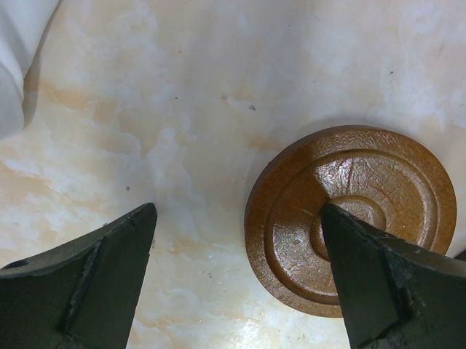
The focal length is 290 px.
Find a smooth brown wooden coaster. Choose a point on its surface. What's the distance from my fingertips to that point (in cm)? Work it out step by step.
Where the fingertips would meet: at (238, 211), depth ≈ 14.9 cm
Smooth brown wooden coaster: at (376, 172), depth ≈ 13.8 cm
Forward = object depth - fingertip depth = 13.8 - 14.9 = -1.1 cm
Right of the fingertips ≈ 6.7 cm
Down from the fingertips ≈ -2.0 cm
Total distance = √(forward² + right² + down²) = √((-1.1)² + 6.7² + (-2.0)²) = 7.1 cm
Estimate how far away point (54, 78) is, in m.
0.132
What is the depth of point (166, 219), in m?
0.155
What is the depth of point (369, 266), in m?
0.094
